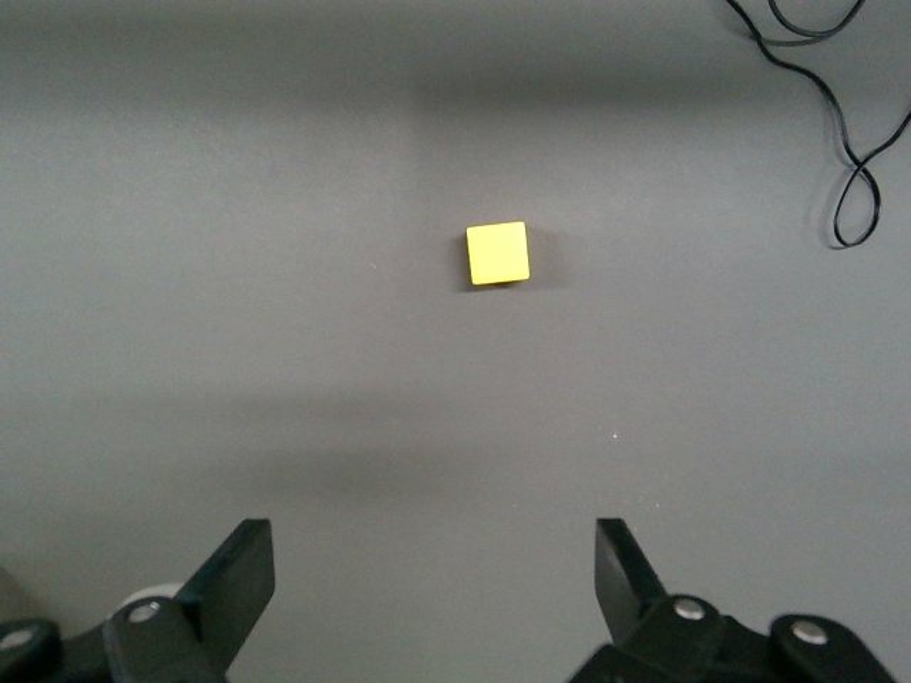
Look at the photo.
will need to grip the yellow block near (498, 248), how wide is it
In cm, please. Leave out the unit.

4.9

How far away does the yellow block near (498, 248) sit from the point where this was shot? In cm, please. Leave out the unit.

47.2

